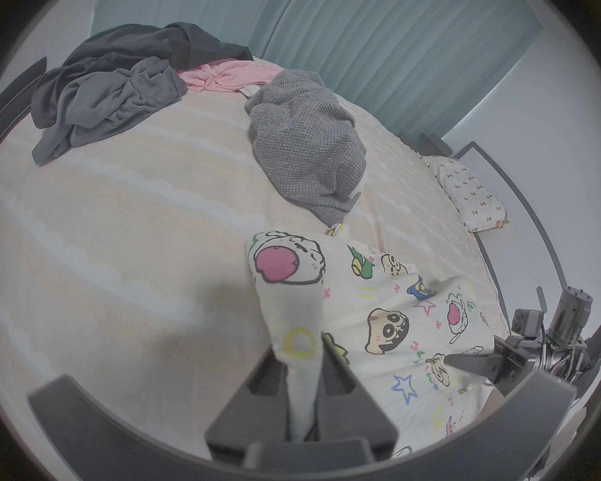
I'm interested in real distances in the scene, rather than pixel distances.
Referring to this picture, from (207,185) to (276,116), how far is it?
98 millimetres

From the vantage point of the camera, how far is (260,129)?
0.15 metres

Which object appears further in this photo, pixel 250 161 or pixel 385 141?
pixel 385 141

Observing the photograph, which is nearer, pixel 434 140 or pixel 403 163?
pixel 403 163

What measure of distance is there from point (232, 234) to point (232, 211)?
0.02 m

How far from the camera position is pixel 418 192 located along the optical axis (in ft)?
1.45

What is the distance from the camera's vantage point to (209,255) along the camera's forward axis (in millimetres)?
107

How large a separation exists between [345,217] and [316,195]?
0.184ft

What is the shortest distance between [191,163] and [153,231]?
7.9 centimetres

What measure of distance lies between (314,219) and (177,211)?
12.4cm

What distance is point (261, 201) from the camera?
0.15m

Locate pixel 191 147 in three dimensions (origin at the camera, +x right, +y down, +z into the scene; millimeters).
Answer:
(-114, -98, 146)

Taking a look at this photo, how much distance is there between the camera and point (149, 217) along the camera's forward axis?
0.10 metres

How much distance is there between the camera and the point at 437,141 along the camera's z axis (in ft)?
3.83

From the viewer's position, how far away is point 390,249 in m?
0.21

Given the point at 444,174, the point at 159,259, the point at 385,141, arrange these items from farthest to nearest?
the point at 444,174, the point at 385,141, the point at 159,259

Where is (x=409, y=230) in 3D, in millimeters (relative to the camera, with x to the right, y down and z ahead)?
(189, -17, 266)

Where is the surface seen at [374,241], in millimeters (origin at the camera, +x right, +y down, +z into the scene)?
(92, 1, 203)

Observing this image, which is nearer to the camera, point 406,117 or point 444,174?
point 444,174

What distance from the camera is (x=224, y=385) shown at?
73 millimetres

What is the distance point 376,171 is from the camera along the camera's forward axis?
1.084 ft

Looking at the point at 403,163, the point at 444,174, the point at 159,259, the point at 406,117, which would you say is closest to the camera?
the point at 159,259

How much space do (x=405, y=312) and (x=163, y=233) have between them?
195 mm
